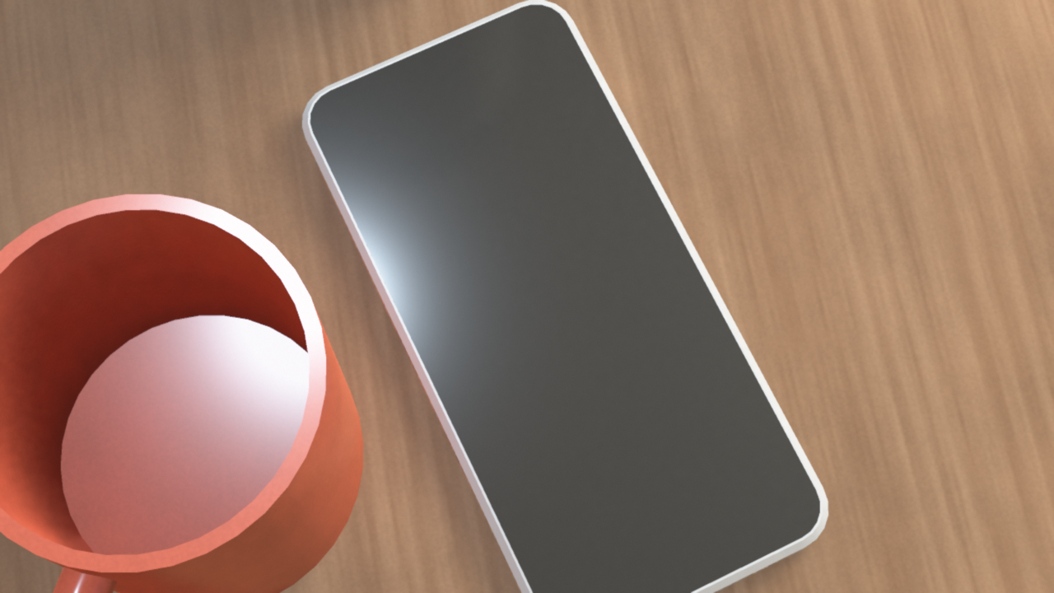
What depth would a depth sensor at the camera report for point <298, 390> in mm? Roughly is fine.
363 mm

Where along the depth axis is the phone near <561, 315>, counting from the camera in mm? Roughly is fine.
364 mm

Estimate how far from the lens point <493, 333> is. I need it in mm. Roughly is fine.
363 mm

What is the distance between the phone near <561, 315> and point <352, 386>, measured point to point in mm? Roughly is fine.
49 mm

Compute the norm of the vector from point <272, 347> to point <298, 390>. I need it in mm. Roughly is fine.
12 mm

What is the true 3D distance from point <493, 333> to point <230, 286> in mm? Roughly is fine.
59 mm

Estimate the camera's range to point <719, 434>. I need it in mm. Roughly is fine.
357 mm

